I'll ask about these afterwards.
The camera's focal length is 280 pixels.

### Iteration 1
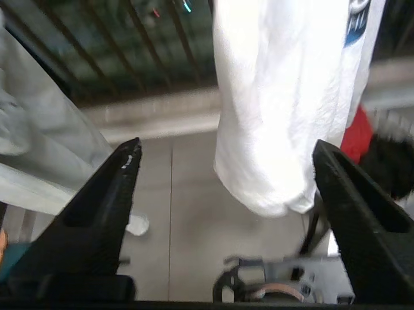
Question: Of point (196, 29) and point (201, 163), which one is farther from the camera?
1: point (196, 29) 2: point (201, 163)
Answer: 2

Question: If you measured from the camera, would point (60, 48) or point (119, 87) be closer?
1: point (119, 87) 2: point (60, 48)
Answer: 2

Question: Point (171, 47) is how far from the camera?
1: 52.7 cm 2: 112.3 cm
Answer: 2


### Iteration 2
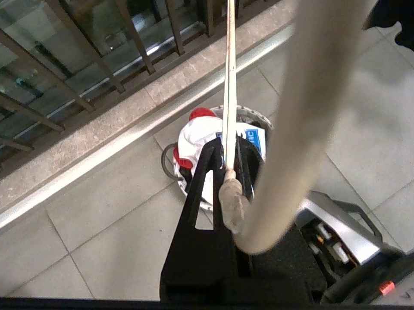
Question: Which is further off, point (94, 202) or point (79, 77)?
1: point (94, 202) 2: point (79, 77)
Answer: 1

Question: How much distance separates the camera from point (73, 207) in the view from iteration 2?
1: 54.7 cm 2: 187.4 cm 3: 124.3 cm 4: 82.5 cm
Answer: 3

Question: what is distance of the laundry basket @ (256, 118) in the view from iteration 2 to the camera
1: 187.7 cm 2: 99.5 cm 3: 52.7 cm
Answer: 2

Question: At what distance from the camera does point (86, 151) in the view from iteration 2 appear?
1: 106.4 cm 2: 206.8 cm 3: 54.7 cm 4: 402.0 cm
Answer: 1

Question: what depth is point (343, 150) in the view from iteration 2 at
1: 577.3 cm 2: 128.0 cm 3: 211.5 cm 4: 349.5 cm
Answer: 2

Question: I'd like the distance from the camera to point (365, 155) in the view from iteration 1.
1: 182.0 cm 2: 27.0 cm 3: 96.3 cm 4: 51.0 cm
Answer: 3

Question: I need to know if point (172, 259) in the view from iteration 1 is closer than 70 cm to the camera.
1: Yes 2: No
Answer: 2

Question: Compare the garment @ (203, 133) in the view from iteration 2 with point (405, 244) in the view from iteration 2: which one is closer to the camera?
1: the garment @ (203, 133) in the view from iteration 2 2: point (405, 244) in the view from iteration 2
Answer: 1

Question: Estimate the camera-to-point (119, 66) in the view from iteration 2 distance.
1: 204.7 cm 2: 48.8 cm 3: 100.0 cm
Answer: 3

